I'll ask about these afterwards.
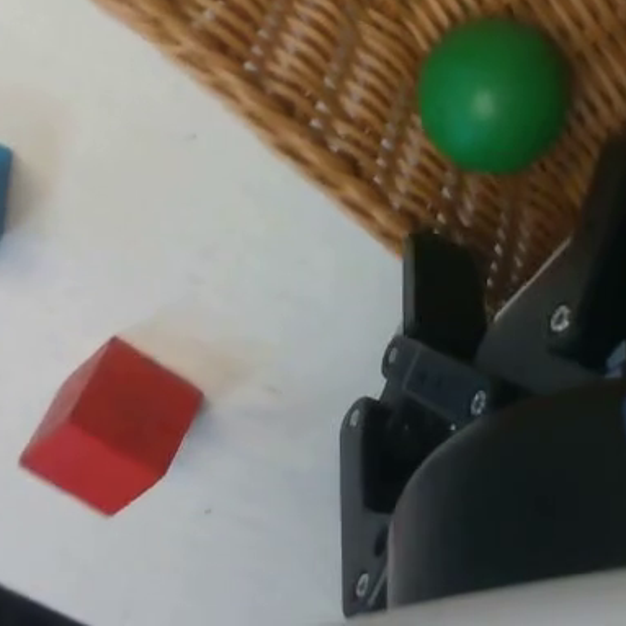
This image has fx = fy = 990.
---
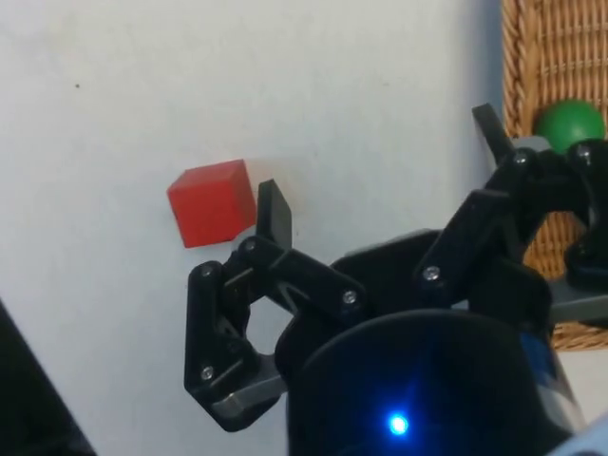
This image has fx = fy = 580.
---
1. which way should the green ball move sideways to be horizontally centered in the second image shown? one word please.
left
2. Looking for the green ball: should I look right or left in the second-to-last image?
right
